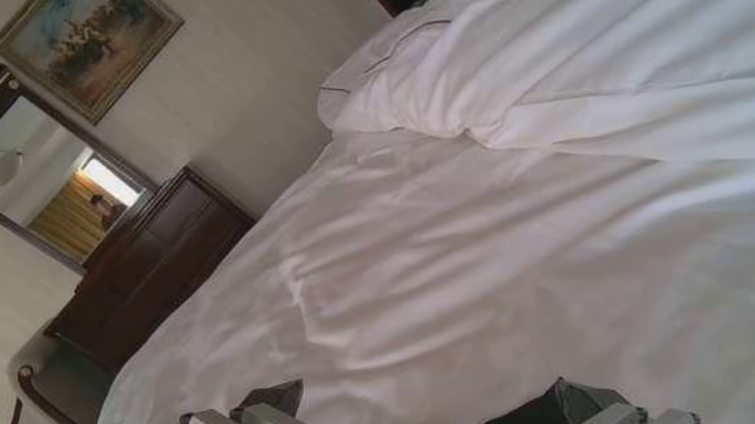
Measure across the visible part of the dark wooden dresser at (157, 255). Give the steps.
Physical size ~ 115.1 cm
Opposite edges: (74, 345), (218, 190)
Size in the image = sqrt((218 - 74)**2 + (345 - 190)**2) = 212 px
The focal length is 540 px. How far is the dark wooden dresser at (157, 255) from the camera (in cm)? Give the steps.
Distance from the camera = focal length * physical size / size in the image = 540 * 115.1 / 212 = 293.2 cm
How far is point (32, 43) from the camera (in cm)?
289.9
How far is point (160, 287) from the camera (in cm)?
297.2
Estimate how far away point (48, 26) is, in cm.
290.7
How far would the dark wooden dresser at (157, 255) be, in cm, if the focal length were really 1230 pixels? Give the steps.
Distance from the camera = focal length * physical size / size in the image = 1230 * 115.1 / 212 = 667.8 cm
